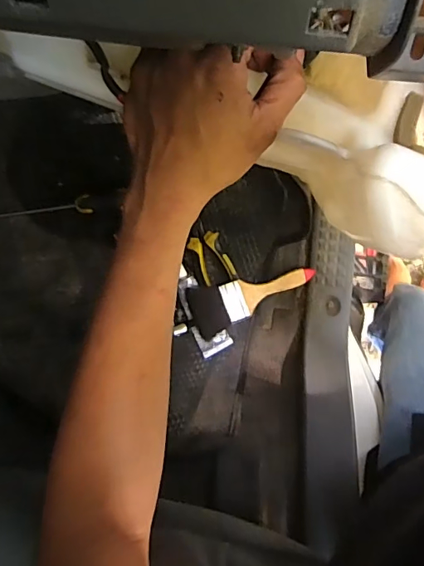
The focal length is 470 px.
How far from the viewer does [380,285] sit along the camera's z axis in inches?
37.09

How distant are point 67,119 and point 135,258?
1.550 ft

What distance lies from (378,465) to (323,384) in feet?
0.38

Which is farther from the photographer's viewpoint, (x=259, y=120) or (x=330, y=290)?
(x=330, y=290)

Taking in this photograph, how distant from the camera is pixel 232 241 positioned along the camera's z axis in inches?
26.62

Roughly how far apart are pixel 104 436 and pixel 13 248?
1.377ft

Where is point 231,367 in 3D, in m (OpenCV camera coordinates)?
(0.027, 0.117, 0.670)

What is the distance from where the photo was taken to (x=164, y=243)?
30.4cm

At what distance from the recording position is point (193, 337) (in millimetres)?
665

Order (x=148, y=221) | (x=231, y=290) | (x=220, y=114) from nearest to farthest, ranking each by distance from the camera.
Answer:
(x=220, y=114) < (x=148, y=221) < (x=231, y=290)

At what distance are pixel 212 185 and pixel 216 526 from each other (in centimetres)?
29.3

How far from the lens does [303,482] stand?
22.00 inches

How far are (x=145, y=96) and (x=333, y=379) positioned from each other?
1.552ft

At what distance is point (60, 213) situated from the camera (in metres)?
0.69

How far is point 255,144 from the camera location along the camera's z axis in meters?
0.29

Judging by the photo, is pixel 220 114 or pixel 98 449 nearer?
pixel 220 114

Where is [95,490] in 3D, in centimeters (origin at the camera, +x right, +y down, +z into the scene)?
(-7.5, 13.2, 31.5)

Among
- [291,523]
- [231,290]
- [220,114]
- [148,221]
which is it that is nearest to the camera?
[220,114]

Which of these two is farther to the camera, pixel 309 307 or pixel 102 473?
pixel 309 307

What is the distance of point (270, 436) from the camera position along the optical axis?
60.3 cm

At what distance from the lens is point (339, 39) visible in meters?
0.16

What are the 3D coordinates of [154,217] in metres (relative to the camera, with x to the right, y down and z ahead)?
(-0.037, -0.043, 0.301)

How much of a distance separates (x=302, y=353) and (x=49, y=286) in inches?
14.38
